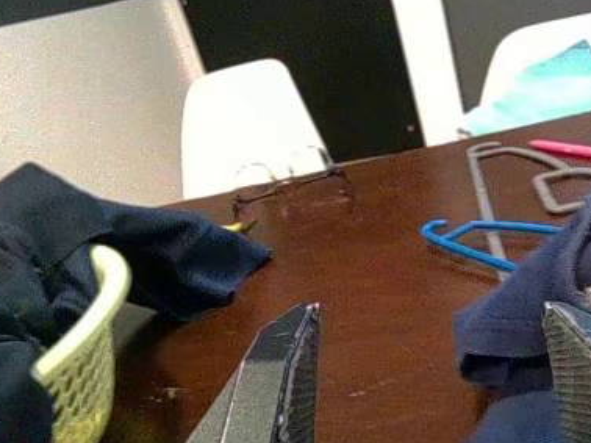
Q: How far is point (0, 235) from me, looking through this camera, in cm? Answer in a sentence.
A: The camera is separated from point (0, 235) by 43.3cm.
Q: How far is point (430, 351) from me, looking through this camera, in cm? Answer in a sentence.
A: The camera is separated from point (430, 351) by 39.1cm.
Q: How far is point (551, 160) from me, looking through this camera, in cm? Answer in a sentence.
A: The camera is separated from point (551, 160) by 61.1cm.
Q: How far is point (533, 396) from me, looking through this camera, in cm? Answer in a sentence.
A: The camera is separated from point (533, 396) by 27.9cm.
